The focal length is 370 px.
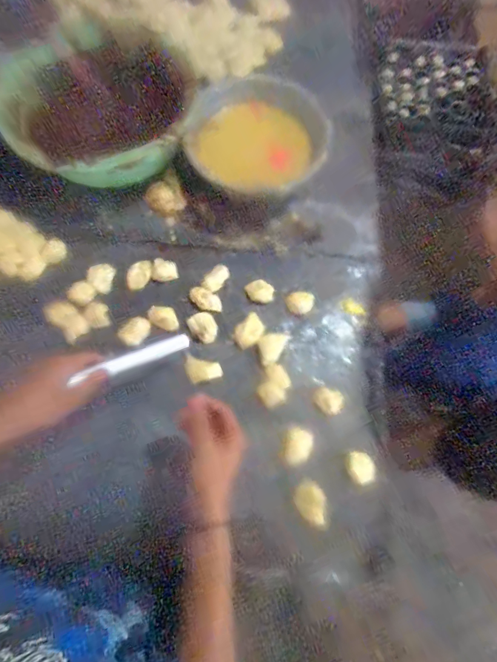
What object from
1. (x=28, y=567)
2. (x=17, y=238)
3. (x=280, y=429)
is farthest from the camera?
(x=17, y=238)

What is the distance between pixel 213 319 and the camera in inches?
25.44

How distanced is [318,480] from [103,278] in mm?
507

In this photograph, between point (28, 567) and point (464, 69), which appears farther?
point (464, 69)

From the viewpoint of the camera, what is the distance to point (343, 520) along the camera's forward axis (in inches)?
22.22

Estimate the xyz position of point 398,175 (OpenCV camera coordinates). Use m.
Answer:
(0.624, -0.649, 1.553)

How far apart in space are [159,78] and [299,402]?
21.78 inches

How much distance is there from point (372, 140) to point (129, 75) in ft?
4.05

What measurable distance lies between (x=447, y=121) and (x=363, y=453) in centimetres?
145.3

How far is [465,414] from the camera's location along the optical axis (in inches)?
24.77

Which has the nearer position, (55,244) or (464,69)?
(55,244)

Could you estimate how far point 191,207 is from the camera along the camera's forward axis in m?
0.69

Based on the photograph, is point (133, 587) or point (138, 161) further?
point (138, 161)

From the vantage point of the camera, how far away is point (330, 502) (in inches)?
22.56

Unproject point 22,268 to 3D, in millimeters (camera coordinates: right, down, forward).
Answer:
(-422, -116, 698)

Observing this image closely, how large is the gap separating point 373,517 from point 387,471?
73 millimetres

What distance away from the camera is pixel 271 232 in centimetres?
69.7

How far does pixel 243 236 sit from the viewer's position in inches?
27.37

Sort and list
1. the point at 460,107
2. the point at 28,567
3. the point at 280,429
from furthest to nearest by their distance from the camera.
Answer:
the point at 460,107 > the point at 280,429 > the point at 28,567

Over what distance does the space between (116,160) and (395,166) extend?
1.31 meters

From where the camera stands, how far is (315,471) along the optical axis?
587mm

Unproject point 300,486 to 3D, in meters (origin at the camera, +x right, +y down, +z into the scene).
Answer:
(0.080, 0.242, 0.580)

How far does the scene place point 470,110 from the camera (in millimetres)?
1453
